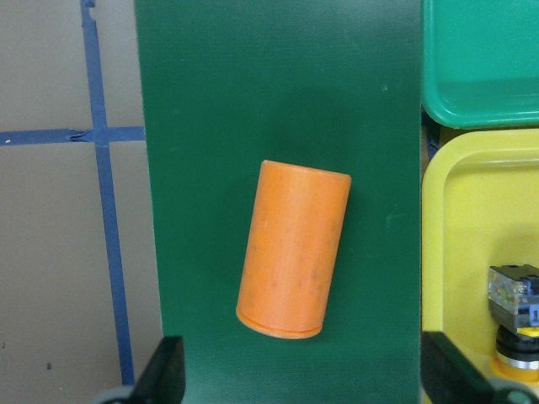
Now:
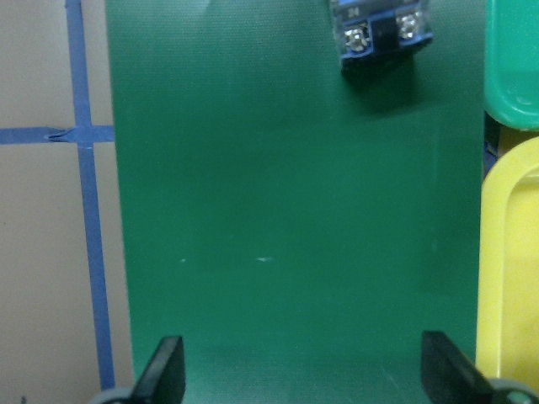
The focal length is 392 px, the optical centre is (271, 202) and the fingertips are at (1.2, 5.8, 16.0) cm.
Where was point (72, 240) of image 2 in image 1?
[92, 225]
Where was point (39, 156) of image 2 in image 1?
[61, 154]
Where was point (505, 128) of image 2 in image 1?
[443, 127]
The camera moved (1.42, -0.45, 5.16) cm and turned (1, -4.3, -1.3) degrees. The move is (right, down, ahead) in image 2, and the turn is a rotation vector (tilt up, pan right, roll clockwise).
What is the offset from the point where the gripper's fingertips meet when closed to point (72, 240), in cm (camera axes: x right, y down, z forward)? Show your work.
Same point in image 1: (92, 225)
Lens distortion: small
Corrected for the turn = (92, 225) rotated by (-1, 4.3, 1.3) degrees = (126, 227)
Shift in x = 126 - 72 = 54 px
Pixels from centre = 126 - 271 = -145 px
Depth = (focal length · move right - pixels from centre · move ahead) / shift = (392 · 1.42 - (-145) · 5.16) / 54 = (556.64 - (-748.2)) / 54 = 1304.84 / 54 = 24.2 cm
Right of the camera = (x - centre x) · depth / focal length = (72 - 271) · 24.2 / 392 = -12.3 cm
Down from the camera = (y - centre y) · depth / focal length = (240 - 202) · 24.2 / 392 = 2.3 cm
Offset = (right, down, depth) - fingertips = (-12.3, 2.3, 24.2) - (1.2, 5.8, 16.0) = (-13.5, -3.5, 8.2) cm
Between the fingers? no
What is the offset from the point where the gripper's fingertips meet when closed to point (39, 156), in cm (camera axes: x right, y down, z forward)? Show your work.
Same point in image 1: (61, 154)
Lens distortion: small
Corrected for the turn = (61, 154) rotated by (-1, 4.3, 1.3) degrees = (99, 158)
Shift in x = 99 - 39 = 60 px
Pixels from centre = 99 - 271 = -172 px
Depth = (focal length · move right - pixels from centre · move ahead) / shift = (392 · 1.42 - (-172) · 5.16) / 60 = (556.64 - (-887.52)) / 60 = 1444.16 / 60 = 24.1 cm
Right of the camera = (x - centre x) · depth / focal length = (39 - 271) · 24.1 / 392 = -14.3 cm
Down from the camera = (y - centre y) · depth / focal length = (156 - 202) · 24.1 / 392 = -2.8 cm
Offset = (right, down, depth) - fingertips = (-14.3, -2.8, 24.1) - (1.2, 5.8, 16.0) = (-15.5, -8.6, 8.1) cm
Between the fingers? no
